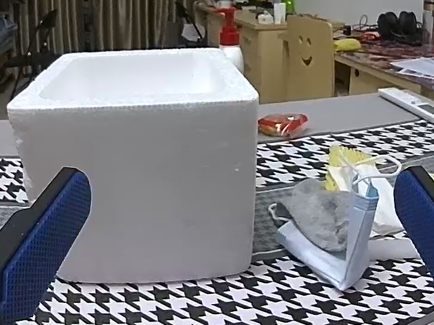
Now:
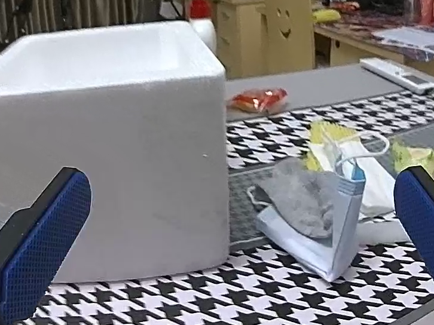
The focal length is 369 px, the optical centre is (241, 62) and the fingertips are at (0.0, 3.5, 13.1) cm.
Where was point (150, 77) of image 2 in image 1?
[191, 99]
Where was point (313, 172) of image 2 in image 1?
[330, 192]
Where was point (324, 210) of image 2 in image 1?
[340, 226]
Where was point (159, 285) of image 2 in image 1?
[184, 288]
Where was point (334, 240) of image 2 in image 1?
[348, 252]
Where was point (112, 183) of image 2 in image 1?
[149, 192]
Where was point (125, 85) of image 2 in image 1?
[170, 105]
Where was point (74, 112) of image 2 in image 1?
[121, 127]
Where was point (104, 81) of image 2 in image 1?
[150, 100]
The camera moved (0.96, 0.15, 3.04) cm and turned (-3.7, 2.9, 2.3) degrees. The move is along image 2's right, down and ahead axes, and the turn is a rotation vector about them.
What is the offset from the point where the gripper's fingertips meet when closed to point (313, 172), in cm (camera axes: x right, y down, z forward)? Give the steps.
Same point in image 1: (330, 192)
Lens distortion: too large to triangulate
Depth by eye: about 31.2 cm
Right of the camera: about 6.4 cm
Down from the camera: about 9.8 cm
Offset = (right, down, depth) - fingertips = (6.4, 9.8, 31.2) - (0.0, 3.5, 13.1) = (6.4, 6.3, 18.1) cm
If I closed now, would that point be between the fingertips? no
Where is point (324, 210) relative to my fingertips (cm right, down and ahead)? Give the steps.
Same point in image 1: (340, 226)
Lens distortion: too large to triangulate
Depth by eye: about 28.7 cm
Right of the camera: about 7.0 cm
Down from the camera: about 12.5 cm
Offset = (right, down, depth) - fingertips = (7.0, 12.5, 28.7) - (0.0, 3.5, 13.1) = (7.0, 9.0, 15.6) cm
If I closed now, would that point be between the fingertips? no
